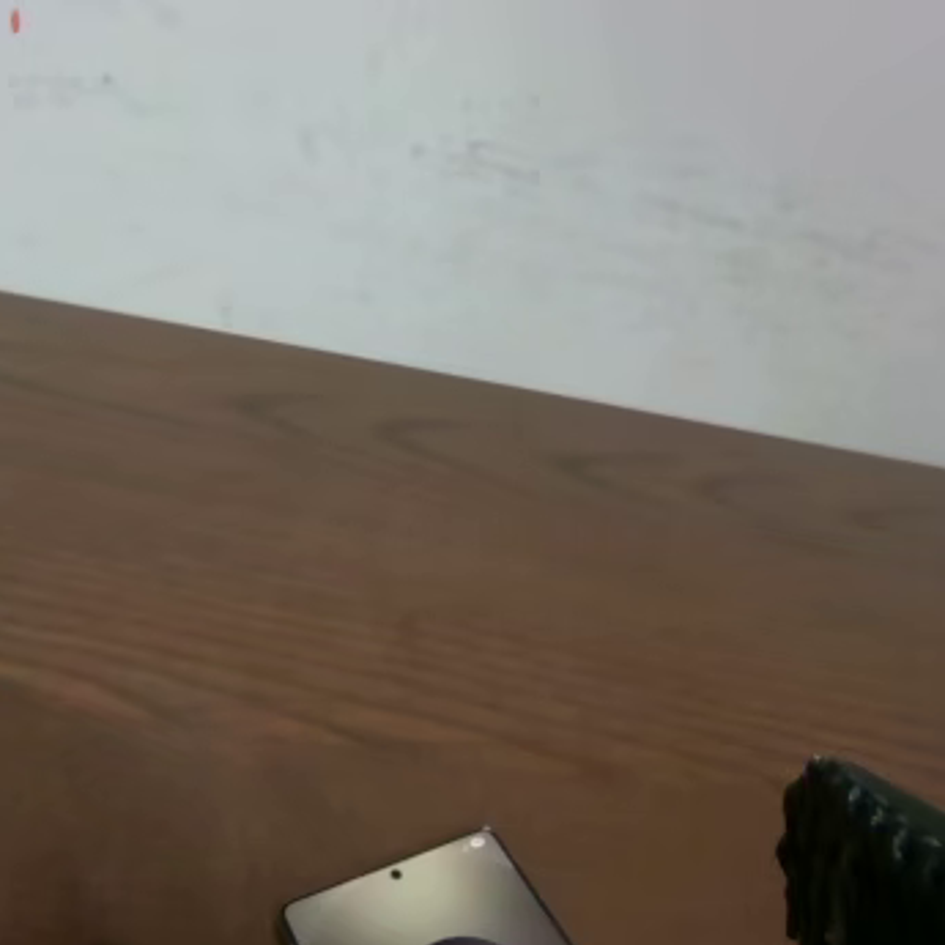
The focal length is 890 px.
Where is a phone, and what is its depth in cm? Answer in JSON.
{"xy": [439, 921], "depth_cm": 26.2}
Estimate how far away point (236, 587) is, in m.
0.39
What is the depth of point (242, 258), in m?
0.60
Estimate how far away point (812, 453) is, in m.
0.65
